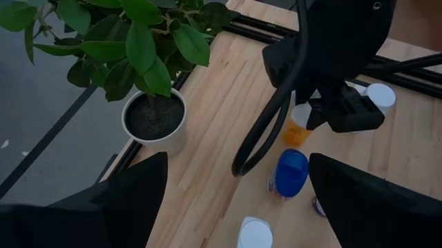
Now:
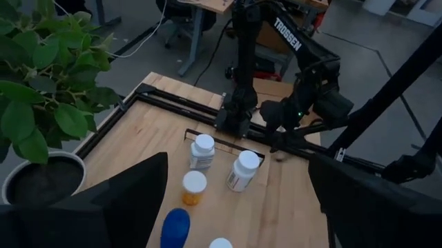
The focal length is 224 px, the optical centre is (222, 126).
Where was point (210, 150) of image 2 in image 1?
hidden
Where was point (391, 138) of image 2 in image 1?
out of view
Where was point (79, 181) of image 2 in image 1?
[181, 116]
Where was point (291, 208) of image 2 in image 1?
[406, 155]
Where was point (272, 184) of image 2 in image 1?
[381, 125]
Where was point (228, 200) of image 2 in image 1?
[340, 142]
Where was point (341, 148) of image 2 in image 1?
out of view
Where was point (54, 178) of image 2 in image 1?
[159, 111]
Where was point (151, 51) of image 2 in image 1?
out of view
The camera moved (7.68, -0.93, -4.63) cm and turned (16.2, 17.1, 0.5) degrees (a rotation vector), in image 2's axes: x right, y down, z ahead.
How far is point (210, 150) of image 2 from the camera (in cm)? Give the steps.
In image 1: hidden, so can't triangulate
Depth by eye ≈ 46.3 cm
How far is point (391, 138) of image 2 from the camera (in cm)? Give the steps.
In image 1: out of view, so can't triangulate
Depth by eye ≈ 245.9 cm
